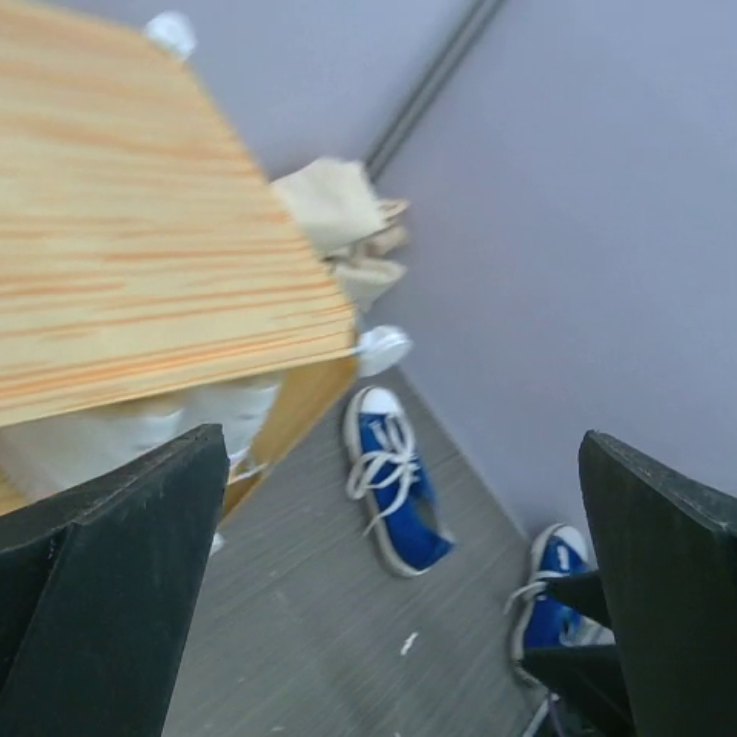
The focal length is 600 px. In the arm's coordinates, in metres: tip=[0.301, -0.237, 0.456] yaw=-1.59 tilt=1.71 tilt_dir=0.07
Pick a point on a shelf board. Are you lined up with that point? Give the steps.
Shelf board: at (111, 254)
Spot straight below the gripper: (214, 629)
Gap right in the image: about -0.099 m
Gap up in the image: about 0.159 m
Image right, in the arm's axes = (cos(yaw), sin(yaw)) = (cos(-1.59), sin(-1.59)) = (-0.019, -1.000)
Image up, in the arm's axes = (-sin(yaw), cos(yaw)) = (1.000, -0.019)
Move = gap right * image right + gap up * image up = -0.099 * (-0.019, -1.000) + 0.159 * (1.000, -0.019) = (0.161, 0.096) m
Target = tip + move = (0.301, -0.237) + (0.161, 0.096) = (0.462, -0.141) m
Length of the move = sqrt(0.161^2 + 0.096^2) = 0.187 m
Lined up (within 0.02 m)? 0.187 >= 0.02, so no
